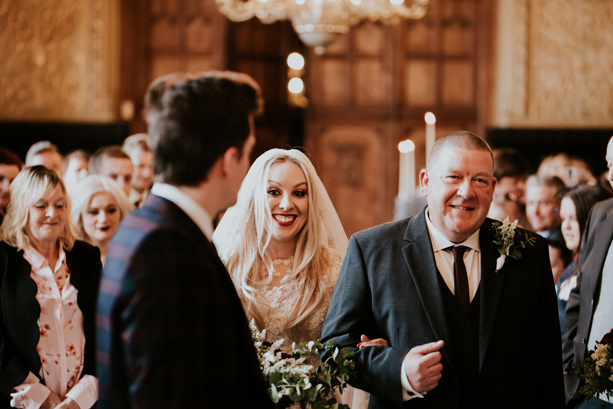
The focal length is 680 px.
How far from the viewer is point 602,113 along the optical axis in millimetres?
8905

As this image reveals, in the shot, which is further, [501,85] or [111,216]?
[501,85]

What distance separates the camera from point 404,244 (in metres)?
2.57

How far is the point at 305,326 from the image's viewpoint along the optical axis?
3079 millimetres

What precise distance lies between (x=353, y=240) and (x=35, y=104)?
7267 millimetres

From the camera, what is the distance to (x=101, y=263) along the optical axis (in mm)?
3903

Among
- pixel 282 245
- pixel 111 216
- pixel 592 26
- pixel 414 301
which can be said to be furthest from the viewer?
pixel 592 26

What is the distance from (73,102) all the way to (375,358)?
7445 mm

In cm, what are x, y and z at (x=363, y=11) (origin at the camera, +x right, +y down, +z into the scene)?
(54, -186, 661)

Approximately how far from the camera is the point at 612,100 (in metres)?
8.89

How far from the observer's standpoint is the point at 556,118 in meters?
8.91

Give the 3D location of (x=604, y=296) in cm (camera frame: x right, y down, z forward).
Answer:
(147, 46, 341)

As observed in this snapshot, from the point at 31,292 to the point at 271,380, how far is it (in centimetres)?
165

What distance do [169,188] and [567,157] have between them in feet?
20.4

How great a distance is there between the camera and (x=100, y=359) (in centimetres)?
161

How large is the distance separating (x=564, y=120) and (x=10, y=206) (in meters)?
7.31

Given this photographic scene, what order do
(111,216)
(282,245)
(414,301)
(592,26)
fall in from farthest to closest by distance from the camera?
(592,26) > (111,216) > (282,245) > (414,301)

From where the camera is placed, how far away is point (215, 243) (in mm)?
3379

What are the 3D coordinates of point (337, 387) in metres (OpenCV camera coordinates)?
(0.14, 0.83, 3.07)

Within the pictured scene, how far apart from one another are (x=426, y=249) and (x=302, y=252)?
2.73 ft

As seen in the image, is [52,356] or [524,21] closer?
[52,356]

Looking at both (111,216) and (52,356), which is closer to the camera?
(52,356)

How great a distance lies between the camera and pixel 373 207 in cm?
931
